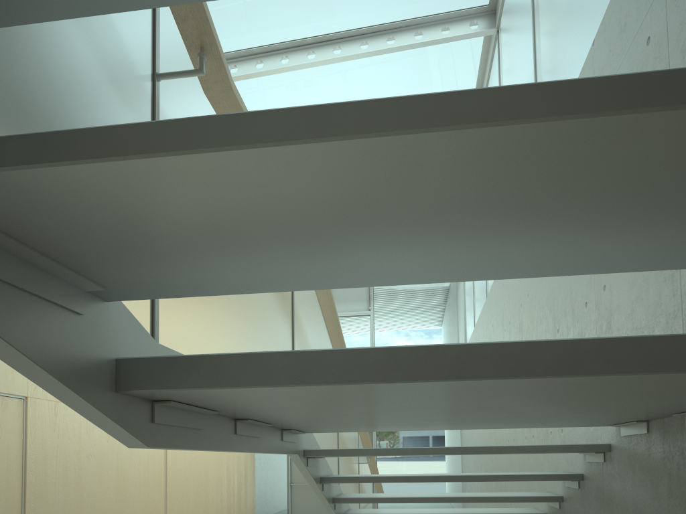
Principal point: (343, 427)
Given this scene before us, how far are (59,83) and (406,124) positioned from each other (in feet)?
2.60

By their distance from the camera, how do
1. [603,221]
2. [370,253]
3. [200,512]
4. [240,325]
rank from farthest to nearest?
[200,512]
[240,325]
[370,253]
[603,221]

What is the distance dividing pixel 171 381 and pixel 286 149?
64 centimetres

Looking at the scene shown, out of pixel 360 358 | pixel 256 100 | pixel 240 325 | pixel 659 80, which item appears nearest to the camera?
pixel 659 80

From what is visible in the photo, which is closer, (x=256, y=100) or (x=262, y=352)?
(x=262, y=352)

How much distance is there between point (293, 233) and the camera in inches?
31.1

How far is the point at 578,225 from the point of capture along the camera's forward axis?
2.55 ft

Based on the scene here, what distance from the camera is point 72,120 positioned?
3.42 feet

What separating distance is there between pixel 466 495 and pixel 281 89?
596cm

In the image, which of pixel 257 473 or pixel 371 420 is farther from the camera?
pixel 257 473

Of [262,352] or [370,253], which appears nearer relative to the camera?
[370,253]

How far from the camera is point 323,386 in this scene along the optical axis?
3.57ft

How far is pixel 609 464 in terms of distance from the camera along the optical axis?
278cm

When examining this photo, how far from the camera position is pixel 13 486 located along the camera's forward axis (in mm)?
5375

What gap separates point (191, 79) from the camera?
5.32 ft

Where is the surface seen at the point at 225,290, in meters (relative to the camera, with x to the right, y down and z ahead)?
(-0.22, -0.25, 1.05)

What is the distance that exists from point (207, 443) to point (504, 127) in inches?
48.9

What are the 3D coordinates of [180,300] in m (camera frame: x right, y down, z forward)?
(-0.43, -0.33, 1.51)

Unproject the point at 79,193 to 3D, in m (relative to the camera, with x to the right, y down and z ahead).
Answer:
(-0.31, -0.27, 0.66)

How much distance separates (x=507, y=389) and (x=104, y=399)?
0.81 metres

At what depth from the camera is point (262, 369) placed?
109 centimetres

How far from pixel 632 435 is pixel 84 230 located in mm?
2354

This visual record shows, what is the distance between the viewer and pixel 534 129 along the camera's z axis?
548mm
